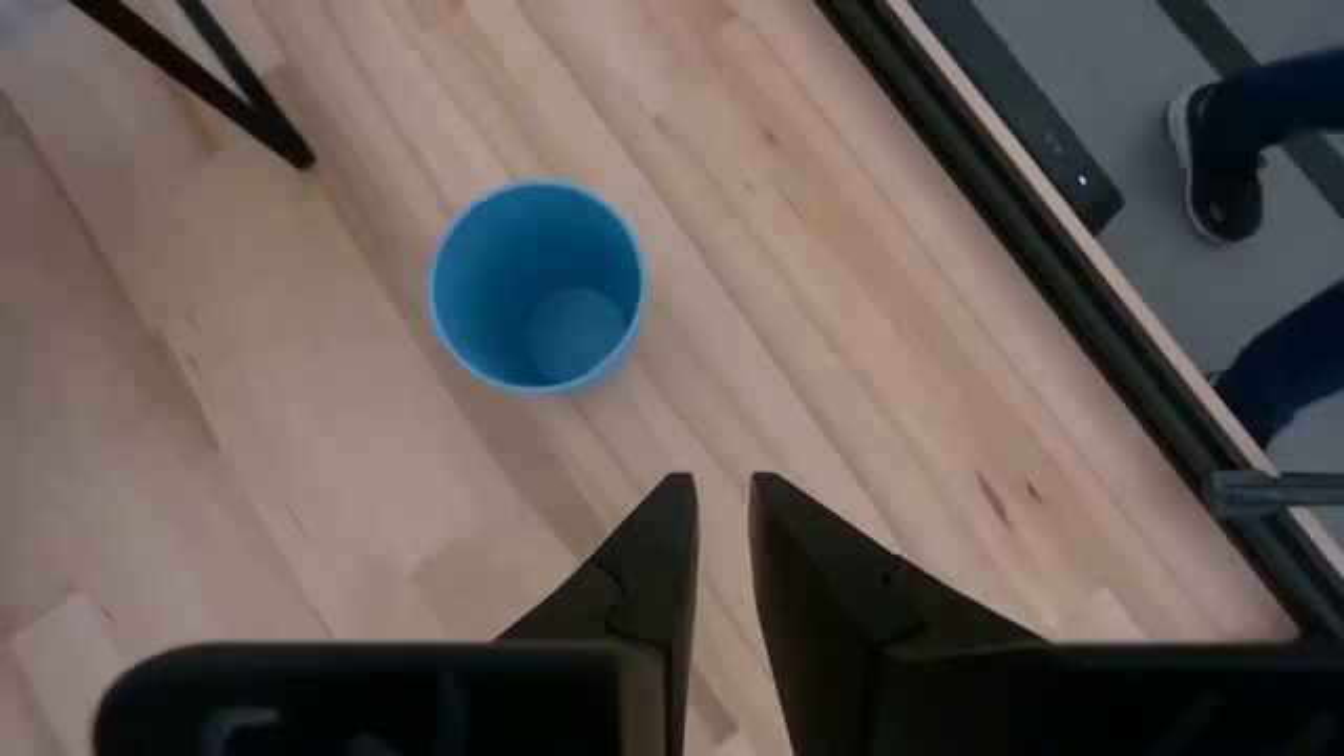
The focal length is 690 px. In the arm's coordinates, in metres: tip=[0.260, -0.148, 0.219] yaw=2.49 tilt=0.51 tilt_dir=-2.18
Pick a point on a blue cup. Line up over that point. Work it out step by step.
Blue cup: at (538, 286)
Spot straight below the gripper: (701, 488)
Offset right in the picture ≈ -0.078 m
Offset up in the picture ≈ 0.098 m
Picture right, in the arm's axes = (cos(yaw), sin(yaw)) = (cos(2.49), sin(2.49)) = (-0.795, 0.606)
Picture up, in the arm's axes = (-sin(yaw), cos(yaw)) = (-0.606, -0.795)
Move = offset right × picture right + offset up × picture up = -0.078 × (-0.795, 0.606) + 0.098 × (-0.606, -0.795) = (0.003, -0.125) m
Goal = tip + move = (0.260, -0.148) + (0.003, -0.125) = (0.263, -0.273) m
Length of the move = √(0.003² + (-0.125)²) = 0.125 m
Lined up to begin with (within 0.02 m)? 0.125 ≥ 0.02, so no
